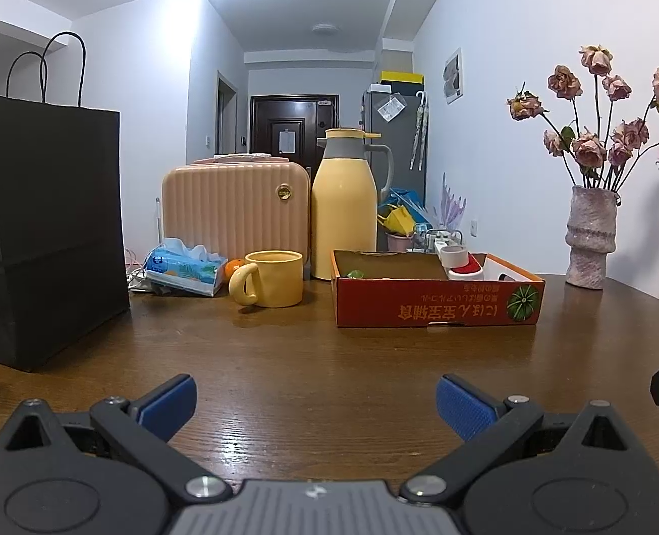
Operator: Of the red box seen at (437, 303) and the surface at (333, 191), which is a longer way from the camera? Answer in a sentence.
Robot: The farther one is the surface at (333, 191).
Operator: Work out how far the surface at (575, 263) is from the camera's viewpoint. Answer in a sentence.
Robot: That's 77.4 cm.
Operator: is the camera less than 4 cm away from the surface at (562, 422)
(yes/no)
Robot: no
